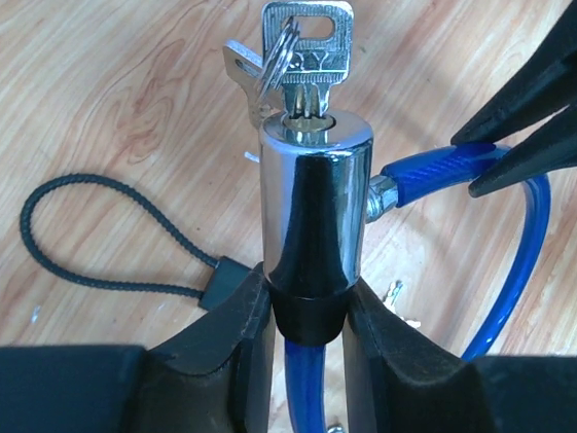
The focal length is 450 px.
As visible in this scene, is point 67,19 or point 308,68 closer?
point 308,68

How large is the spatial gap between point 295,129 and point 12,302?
8.91 inches

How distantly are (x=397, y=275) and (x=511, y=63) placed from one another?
0.632 feet

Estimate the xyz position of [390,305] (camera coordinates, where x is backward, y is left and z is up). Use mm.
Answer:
(-301, -70, -61)

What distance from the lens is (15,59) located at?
0.255 metres

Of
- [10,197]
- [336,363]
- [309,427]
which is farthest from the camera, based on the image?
[336,363]

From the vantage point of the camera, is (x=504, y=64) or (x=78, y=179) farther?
(x=504, y=64)

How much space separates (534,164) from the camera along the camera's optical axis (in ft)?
0.429

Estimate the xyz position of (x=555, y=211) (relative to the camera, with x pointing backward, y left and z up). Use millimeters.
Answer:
(-344, -216, 4)

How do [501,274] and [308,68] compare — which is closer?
[308,68]

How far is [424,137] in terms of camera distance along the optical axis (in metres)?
0.317

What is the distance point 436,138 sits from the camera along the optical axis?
1.048ft

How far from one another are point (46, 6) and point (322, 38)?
0.780 ft

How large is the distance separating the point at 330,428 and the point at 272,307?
208 mm

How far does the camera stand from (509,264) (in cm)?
33.0

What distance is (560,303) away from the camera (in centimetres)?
34.1

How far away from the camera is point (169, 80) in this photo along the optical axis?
27.5 centimetres

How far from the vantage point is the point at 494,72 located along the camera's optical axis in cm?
33.5

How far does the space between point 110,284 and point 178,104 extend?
0.114 m

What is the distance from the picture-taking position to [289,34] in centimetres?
8.7

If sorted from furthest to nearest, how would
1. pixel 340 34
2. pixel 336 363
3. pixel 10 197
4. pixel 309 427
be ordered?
1. pixel 336 363
2. pixel 10 197
3. pixel 309 427
4. pixel 340 34

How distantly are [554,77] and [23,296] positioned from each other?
26.9 cm

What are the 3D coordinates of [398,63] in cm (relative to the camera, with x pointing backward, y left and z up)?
(-31.5, -7.9, 11.0)
